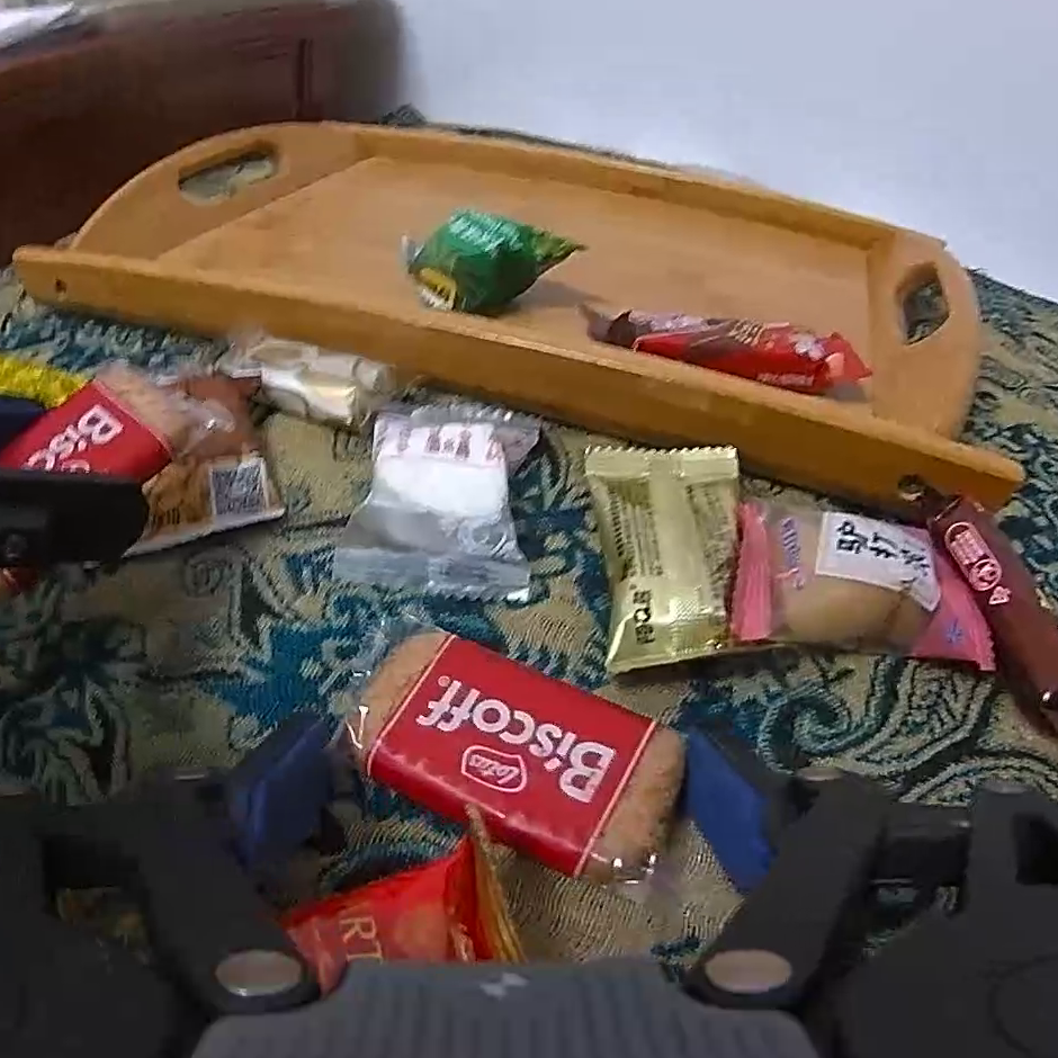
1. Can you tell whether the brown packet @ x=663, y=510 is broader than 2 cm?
yes
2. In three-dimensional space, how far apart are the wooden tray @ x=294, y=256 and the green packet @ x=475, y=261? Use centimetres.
10.4 cm
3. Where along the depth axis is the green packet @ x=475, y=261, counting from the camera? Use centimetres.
27.3 cm
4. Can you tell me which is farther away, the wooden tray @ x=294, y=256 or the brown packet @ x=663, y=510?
the wooden tray
